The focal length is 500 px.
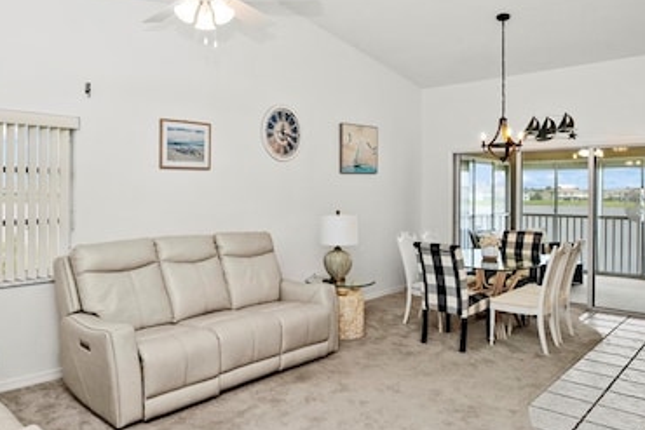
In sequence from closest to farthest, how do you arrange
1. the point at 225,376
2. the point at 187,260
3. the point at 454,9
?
1. the point at 225,376
2. the point at 187,260
3. the point at 454,9

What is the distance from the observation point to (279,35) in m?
5.28

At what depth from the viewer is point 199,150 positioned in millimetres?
4546

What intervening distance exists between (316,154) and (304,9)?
152 cm

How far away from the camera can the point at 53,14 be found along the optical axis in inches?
141

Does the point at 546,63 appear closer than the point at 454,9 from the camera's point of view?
No

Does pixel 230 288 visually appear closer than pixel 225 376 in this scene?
No

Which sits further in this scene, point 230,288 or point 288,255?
point 288,255

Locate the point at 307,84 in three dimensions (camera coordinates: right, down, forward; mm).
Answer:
(-197, -1435, 5639)

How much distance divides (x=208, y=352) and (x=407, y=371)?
1.62 metres

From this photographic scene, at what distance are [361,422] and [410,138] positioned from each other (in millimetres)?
4923

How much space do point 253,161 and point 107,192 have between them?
1.59 m

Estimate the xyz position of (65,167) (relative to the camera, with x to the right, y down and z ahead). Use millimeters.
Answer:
(-1969, -356, 3655)

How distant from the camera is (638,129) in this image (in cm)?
590

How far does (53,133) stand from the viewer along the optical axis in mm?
3587

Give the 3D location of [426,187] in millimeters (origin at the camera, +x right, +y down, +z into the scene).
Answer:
(1457, -388, 7515)

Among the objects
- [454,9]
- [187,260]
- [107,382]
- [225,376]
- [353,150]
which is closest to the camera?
[107,382]

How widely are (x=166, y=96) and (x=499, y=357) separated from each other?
3.62 meters

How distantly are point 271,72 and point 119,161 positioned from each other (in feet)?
6.42

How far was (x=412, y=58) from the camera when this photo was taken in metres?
6.51

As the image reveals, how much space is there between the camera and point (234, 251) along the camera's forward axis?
14.3 feet

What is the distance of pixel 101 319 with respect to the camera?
127 inches

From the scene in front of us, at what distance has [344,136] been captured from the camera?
6.12m
